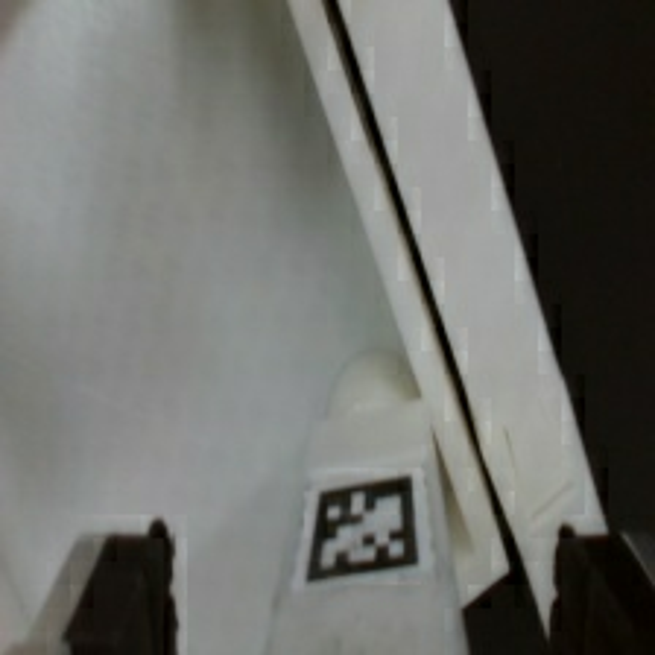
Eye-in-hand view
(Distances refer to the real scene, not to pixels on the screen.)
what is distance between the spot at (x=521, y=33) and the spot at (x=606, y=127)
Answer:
2.7 centimetres.
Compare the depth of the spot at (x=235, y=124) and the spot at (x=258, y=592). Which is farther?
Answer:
The spot at (x=258, y=592).
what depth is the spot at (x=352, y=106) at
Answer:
10.5 centimetres.
